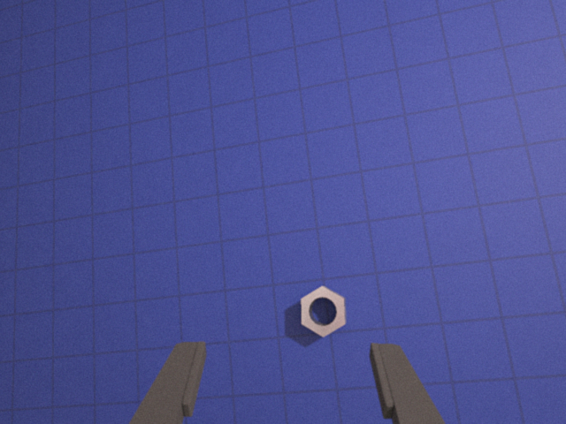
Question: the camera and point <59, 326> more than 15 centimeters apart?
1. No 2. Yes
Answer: 2. Yes

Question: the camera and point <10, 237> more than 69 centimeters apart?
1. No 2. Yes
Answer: 1. No

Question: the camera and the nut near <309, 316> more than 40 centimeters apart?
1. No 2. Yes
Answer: 1. No

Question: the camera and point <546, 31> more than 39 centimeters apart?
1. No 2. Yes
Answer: 1. No

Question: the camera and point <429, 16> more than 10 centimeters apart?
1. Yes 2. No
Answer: 1. Yes

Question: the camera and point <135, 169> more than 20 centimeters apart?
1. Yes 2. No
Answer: 1. Yes

